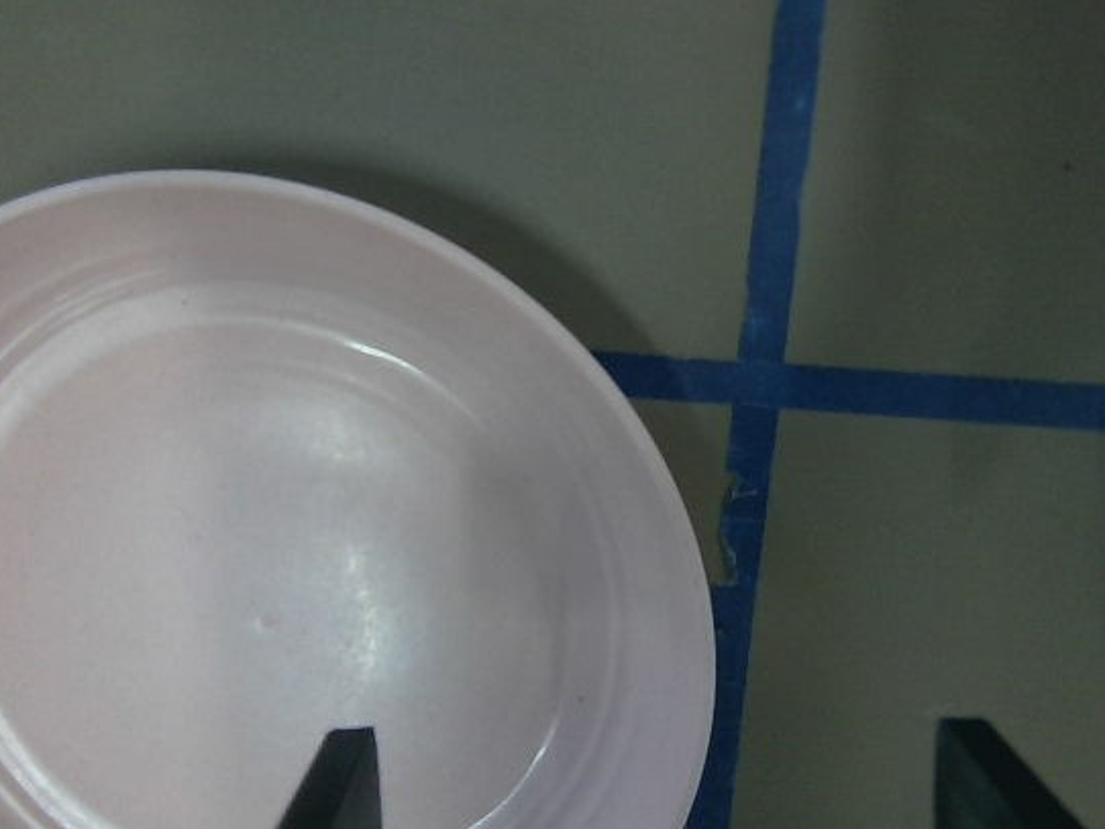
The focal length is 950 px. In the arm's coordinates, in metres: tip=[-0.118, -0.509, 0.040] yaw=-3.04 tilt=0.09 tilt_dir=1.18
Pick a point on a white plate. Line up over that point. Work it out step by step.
White plate: at (276, 477)
Going straight down, the gripper lands at: (645, 627)
Offset right in the image ≈ -0.081 m
Offset up in the image ≈ 0.034 m
Image right, in the arm's axes = (cos(yaw), sin(yaw)) = (cos(-3.04), sin(-3.04)) = (-0.995, -0.101)
Image up, in the arm's axes = (-sin(yaw), cos(yaw)) = (0.101, -0.995)
Move = offset right × image right + offset up × image up = -0.081 × (-0.995, -0.101) + 0.034 × (0.101, -0.995) = (0.084, -0.026) m
New position = tip + move = (-0.118, -0.509) + (0.084, -0.026) = (-0.034, -0.535) m
Length of the move = √(0.084² + (-0.026)²) = 0.088 m
Lined up before the move (within 0.02 m)? 0.088 ≥ 0.02, so no
